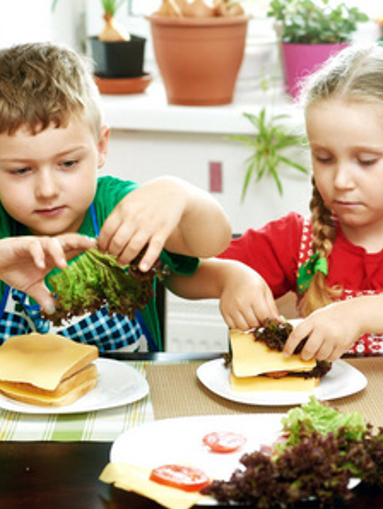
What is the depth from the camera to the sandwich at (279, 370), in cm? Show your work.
Opposite edges: (227, 364), (331, 364)
True size parallel to the image plane ≈ 14.4 cm
Size in the image = 331 - 227 = 104 px
Focal length ≈ 1050 px
Distance = focal length × true size / size in the image = 1050 × 14.4 / 104 = 145.4 cm
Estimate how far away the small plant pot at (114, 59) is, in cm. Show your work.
Opposite edges: (90, 55), (144, 55)
True size parallel to the image plane ≈ 15.1 cm
Size in the image = 144 - 90 = 54 px
Distance = focal length × true size / size in the image = 1050 × 15.1 / 54 = 293.6 cm
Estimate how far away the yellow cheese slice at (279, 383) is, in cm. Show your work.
Opposite edges: (229, 382), (317, 385)
True size parallel to the image plane ≈ 12.2 cm
Size in the image = √((317 - 229)² + (385 - 382)²) = 88 px
Distance = focal length × true size / size in the image = 1050 × 12.2 / 88 = 145.6 cm
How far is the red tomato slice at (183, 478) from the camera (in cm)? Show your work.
Opposite edges: (152, 469), (209, 484)
True size parallel to the image plane ≈ 6.7 cm
Size in the image = √((209 - 152)² + (484 - 469)²) = 59 px
Distance = focal length × true size / size in the image = 1050 × 6.7 / 59 = 119.2 cm
